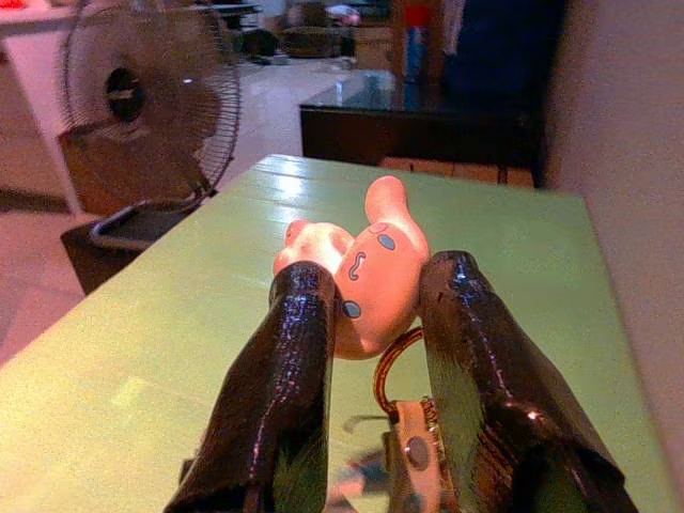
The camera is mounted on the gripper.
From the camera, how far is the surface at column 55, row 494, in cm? The camera is 24.4cm from the surface at column 55, row 494.
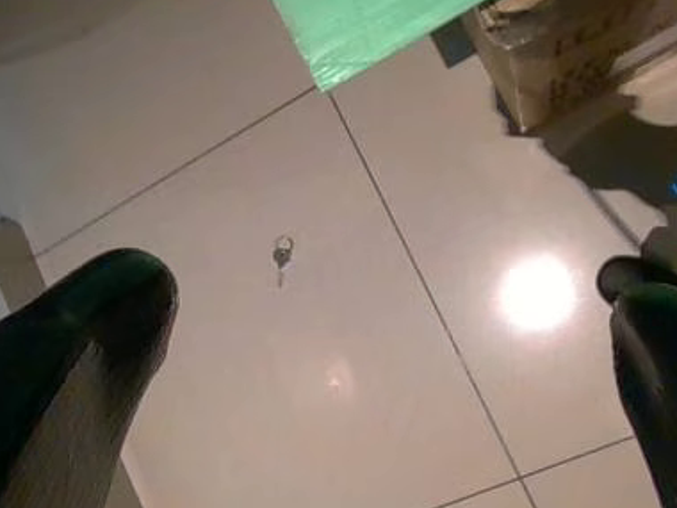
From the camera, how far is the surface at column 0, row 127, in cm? The camera is 97.6cm from the surface at column 0, row 127.
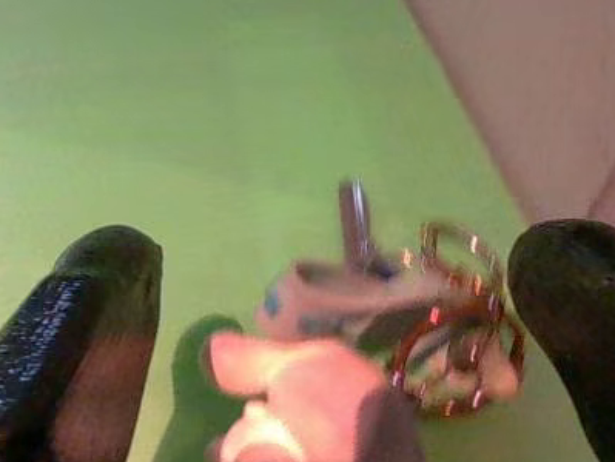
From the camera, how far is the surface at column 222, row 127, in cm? The camera is 19.1cm from the surface at column 222, row 127.
